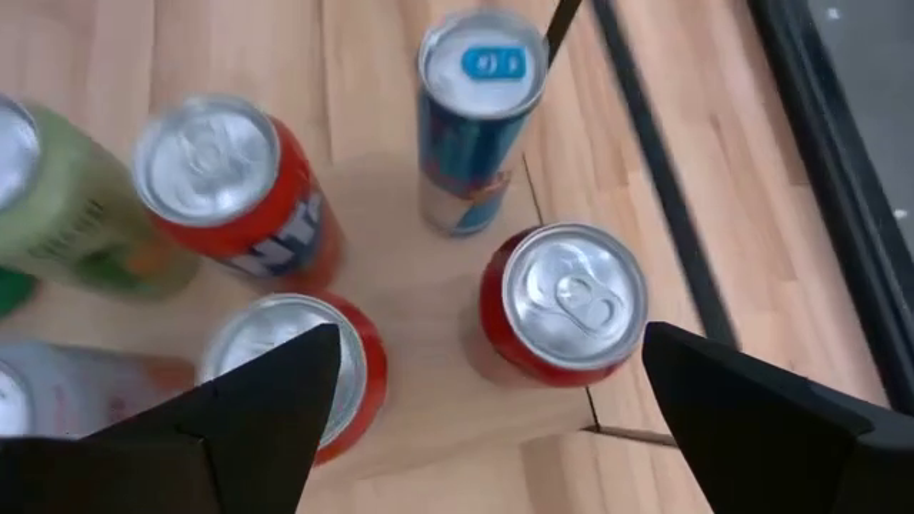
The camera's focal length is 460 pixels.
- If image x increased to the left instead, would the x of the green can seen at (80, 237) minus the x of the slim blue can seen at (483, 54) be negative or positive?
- Positive.
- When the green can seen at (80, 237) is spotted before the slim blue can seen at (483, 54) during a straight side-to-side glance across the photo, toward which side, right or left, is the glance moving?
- Right.
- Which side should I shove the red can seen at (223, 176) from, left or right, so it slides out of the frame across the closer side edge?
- Right.
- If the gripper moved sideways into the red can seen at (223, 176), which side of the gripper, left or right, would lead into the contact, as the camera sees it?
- Left.
